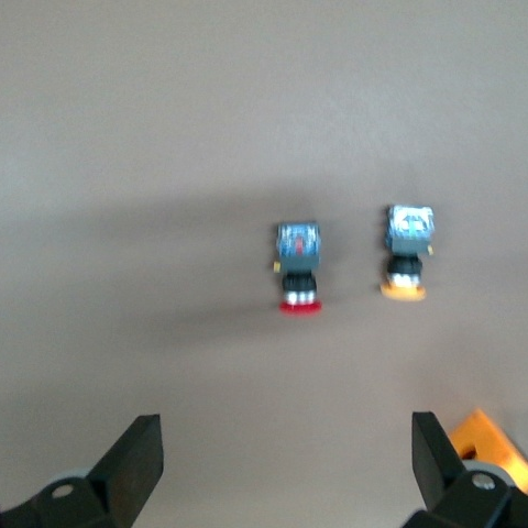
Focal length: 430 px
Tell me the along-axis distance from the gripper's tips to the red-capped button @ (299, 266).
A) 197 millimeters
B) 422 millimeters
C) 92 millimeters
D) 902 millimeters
A
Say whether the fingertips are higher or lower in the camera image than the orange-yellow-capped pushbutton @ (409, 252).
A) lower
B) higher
A
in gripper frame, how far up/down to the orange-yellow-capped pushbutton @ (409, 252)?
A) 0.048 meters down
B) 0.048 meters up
B
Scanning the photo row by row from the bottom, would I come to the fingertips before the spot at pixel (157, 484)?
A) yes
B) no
B
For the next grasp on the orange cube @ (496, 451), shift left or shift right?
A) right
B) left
A
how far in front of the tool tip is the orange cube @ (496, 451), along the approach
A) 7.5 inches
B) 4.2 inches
A
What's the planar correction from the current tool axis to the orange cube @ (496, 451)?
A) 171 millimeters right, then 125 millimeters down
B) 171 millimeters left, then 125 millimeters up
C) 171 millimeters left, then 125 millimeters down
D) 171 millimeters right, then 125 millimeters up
A
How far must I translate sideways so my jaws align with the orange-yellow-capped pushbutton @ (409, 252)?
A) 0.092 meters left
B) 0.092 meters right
B
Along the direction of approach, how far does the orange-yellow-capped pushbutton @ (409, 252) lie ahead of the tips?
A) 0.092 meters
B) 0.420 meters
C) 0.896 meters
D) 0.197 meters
D
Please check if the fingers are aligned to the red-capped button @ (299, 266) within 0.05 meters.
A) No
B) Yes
B
